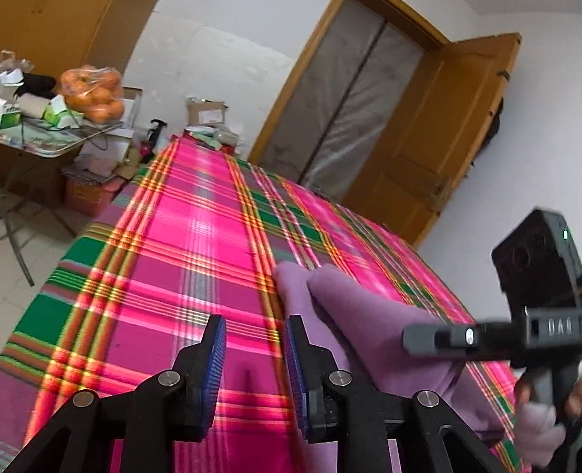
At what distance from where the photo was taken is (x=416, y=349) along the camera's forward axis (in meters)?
0.15

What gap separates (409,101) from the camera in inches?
70.90

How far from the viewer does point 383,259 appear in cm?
57.1

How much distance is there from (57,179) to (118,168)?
0.35m

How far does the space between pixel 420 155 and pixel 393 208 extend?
0.35 meters

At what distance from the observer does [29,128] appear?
54.5cm

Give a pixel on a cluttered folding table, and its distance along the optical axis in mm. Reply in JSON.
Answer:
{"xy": [25, 136], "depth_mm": 501}

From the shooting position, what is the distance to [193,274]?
0.784 feet

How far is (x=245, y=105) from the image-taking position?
159.6cm

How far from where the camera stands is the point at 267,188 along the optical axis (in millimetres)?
587

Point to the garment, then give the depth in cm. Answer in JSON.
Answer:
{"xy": [358, 315], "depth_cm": 21.5}

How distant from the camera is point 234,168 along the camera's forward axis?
599mm

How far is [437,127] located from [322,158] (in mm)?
931

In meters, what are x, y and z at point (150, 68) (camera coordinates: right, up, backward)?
(-0.805, 1.024, -1.374)

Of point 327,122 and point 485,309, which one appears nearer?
point 485,309

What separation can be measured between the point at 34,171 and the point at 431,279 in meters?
1.66

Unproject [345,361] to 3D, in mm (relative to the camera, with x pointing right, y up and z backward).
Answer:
(44, -96, -209)

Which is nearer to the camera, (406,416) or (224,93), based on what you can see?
(406,416)

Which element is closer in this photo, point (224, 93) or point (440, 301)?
point (440, 301)
